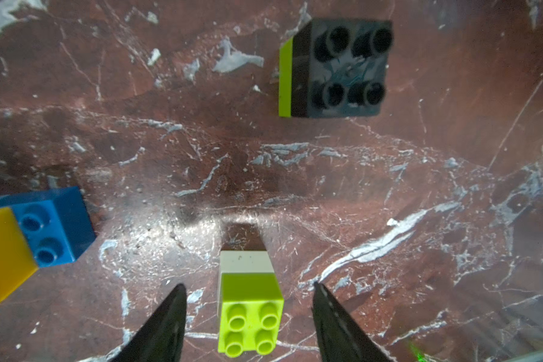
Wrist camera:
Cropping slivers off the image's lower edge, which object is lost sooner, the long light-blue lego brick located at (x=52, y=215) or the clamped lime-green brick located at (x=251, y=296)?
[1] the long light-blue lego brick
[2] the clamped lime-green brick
[2]
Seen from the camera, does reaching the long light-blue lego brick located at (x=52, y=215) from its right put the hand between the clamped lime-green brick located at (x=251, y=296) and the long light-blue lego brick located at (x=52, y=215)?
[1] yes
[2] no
[1]
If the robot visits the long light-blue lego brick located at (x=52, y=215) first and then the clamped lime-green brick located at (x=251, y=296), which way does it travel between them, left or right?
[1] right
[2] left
[1]
